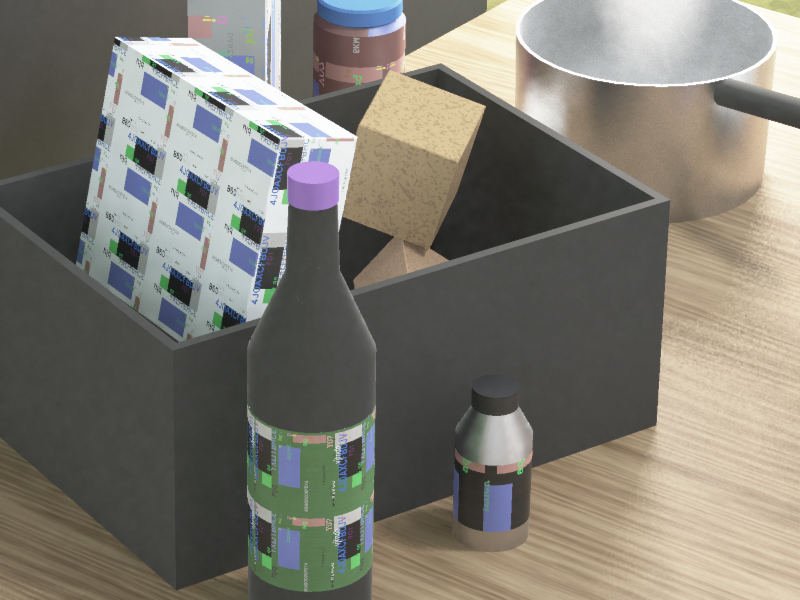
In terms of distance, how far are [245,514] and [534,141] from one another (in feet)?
1.216

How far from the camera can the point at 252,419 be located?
205.8 centimetres

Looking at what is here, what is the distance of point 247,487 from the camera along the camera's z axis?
2.160 meters

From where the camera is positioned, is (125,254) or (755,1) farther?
(755,1)

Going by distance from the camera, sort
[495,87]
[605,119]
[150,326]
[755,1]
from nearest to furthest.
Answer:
[150,326], [605,119], [495,87], [755,1]

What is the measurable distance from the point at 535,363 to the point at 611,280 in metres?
0.074

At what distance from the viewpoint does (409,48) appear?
122.22 inches

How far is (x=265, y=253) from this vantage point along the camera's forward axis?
6.997 feet

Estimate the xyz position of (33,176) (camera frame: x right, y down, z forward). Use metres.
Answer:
(-0.241, -0.081, 2.288)

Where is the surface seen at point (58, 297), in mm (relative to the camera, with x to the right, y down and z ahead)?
(-215, -2, 2194)

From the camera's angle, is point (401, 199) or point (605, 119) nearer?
point (401, 199)

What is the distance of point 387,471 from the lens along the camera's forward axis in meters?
2.225

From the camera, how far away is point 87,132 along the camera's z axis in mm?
2750

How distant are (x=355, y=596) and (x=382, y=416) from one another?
145mm

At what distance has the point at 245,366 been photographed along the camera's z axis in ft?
6.953

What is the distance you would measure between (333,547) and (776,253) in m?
0.627

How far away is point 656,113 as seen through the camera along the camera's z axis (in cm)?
257.8

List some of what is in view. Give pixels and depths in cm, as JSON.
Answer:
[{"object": "pot", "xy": [658, 124], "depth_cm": 258.3}]
